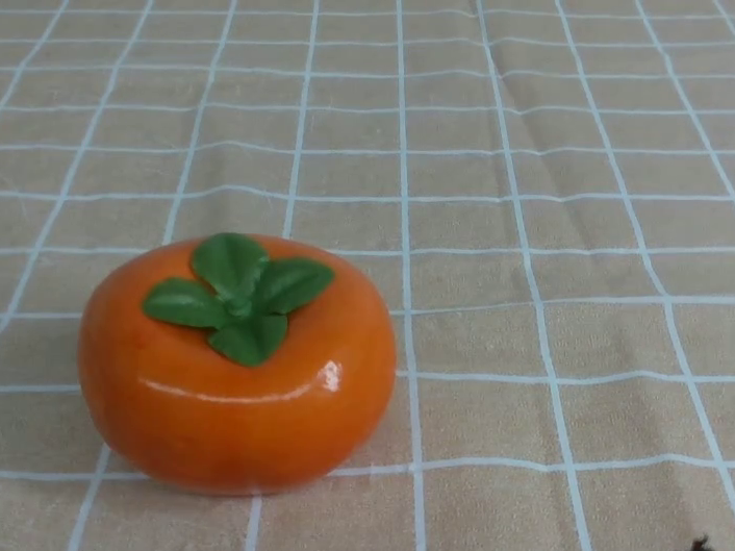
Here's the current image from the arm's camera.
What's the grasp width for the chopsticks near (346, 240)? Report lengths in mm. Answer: Not in this picture
How wide is the persimmon near (233, 376) from the gripper's point of view? Report lengths in mm. Answer: 87
